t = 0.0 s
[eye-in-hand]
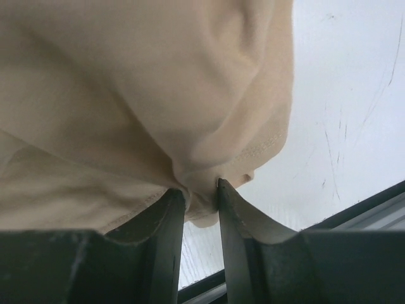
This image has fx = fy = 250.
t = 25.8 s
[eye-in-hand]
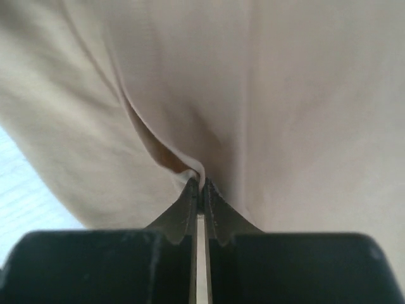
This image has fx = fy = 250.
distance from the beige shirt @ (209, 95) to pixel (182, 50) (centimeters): 2.9
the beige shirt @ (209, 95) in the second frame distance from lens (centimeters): 14.7
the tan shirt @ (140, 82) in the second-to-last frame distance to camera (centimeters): 12.7
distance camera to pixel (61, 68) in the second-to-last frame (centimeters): 12.0
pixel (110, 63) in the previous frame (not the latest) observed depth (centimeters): 12.1
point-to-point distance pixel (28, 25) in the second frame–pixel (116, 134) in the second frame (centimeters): 6.9
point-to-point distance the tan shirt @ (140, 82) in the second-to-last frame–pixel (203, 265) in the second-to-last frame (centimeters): 14.5
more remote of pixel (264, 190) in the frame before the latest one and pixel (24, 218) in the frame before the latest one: pixel (264, 190) in the frame before the latest one
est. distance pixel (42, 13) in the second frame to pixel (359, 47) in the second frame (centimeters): 18.0
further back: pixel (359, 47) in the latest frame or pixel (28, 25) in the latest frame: pixel (359, 47) in the latest frame
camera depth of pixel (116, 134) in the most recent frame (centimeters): 15.1
